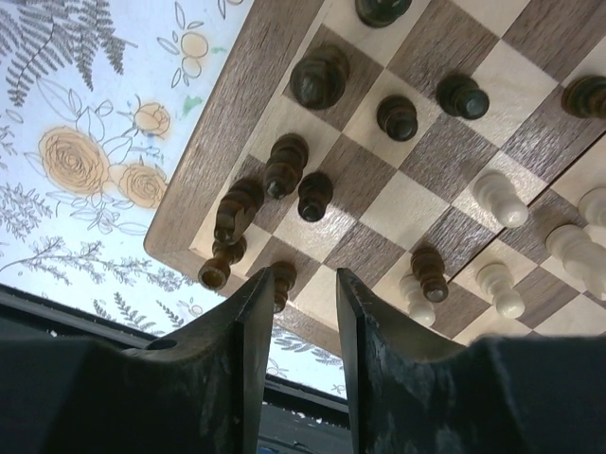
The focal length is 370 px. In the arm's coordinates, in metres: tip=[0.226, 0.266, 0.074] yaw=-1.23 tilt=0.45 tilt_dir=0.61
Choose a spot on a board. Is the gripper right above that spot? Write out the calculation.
Board: pixel (204, 189)
Going straight down, the gripper lands at: (313, 236)
Gap right in the image ≈ -0.053 m
Gap up in the image ≈ 0.024 m
Image right, in the arm's axes = (cos(yaw), sin(yaw)) = (cos(-1.23), sin(-1.23)) = (0.334, -0.942)
Image up, in the arm's axes = (-sin(yaw), cos(yaw)) = (0.942, 0.334)
Move = gap right * image right + gap up * image up = -0.053 * (0.334, -0.942) + 0.024 * (0.942, 0.334) = (0.005, 0.058) m
Goal = tip + move = (0.226, 0.266) + (0.005, 0.058) = (0.231, 0.324) m
Length of the move = sqrt(0.005^2 + 0.058^2) = 0.058 m
Lined up (within 0.02 m)? 0.058 >= 0.02, so no
